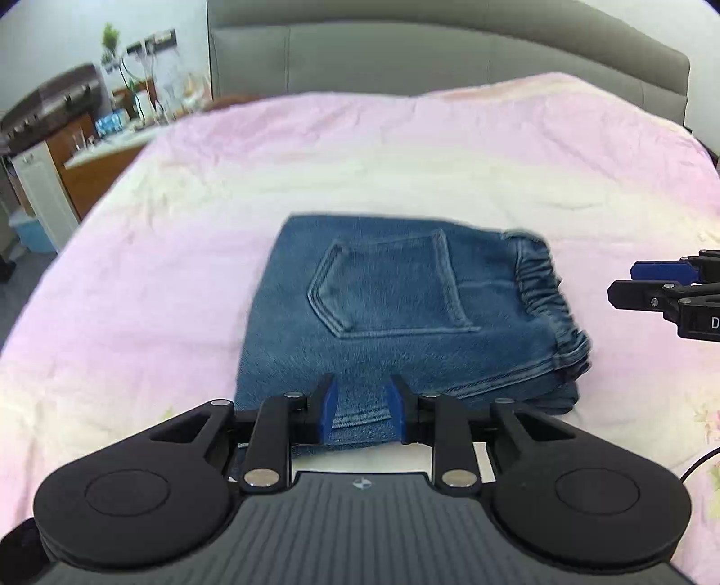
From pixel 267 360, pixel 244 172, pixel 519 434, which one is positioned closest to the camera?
pixel 519 434

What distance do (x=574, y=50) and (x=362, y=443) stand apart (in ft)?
4.281

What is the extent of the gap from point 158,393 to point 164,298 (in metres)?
0.138

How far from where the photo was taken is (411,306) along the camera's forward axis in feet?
0.954

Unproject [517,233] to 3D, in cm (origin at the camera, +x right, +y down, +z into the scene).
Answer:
(15.8, -7.4, 33.0)

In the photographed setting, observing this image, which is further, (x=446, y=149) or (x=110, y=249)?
(x=446, y=149)

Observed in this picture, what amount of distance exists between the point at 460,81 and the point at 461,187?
2.085 ft

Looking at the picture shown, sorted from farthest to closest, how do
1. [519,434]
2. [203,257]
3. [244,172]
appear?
[244,172]
[203,257]
[519,434]

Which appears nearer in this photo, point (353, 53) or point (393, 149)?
point (393, 149)

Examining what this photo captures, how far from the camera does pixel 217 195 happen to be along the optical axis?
50.9cm

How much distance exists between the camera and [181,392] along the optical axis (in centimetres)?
28.2

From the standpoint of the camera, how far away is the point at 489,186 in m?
0.494

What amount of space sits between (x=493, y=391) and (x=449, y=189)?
1.150 feet

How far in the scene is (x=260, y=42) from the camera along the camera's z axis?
837 mm

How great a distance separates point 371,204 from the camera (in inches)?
18.10

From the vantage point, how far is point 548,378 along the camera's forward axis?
0.776 feet

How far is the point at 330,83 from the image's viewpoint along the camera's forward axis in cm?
89.1

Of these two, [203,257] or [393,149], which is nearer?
[203,257]

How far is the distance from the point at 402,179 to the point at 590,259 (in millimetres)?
310

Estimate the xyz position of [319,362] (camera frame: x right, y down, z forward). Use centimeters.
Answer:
(-3.9, 4.7, 25.2)

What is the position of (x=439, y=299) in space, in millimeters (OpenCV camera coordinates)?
(61, -2, 295)

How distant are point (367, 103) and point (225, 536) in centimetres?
80.9

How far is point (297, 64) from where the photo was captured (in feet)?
2.852
